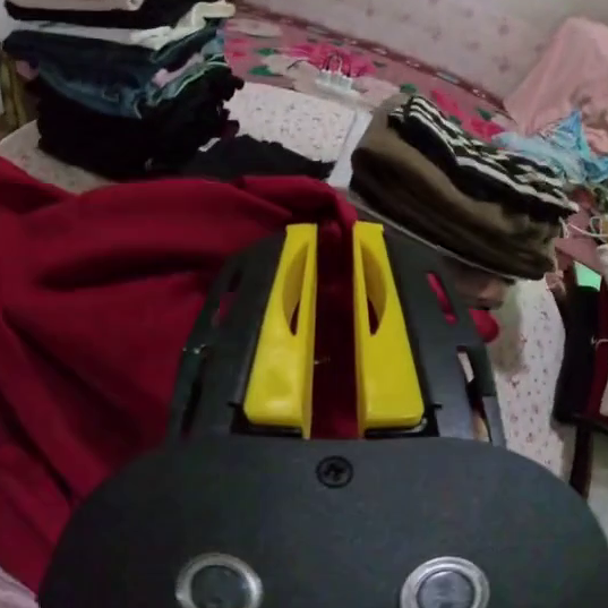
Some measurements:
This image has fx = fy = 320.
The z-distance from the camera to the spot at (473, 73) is one hundred sixty-nine centimetres.
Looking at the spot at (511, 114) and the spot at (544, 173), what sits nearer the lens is the spot at (544, 173).
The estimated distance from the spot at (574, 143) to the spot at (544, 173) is one hundred twenty-one centimetres.
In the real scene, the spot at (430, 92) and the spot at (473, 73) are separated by seventy-eight centimetres, point to point.
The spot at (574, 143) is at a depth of ninety-nine centimetres.
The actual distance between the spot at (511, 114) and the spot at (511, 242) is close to one hundred ninety-three centimetres.
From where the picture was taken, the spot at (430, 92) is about one hundred forty-one centimetres away.
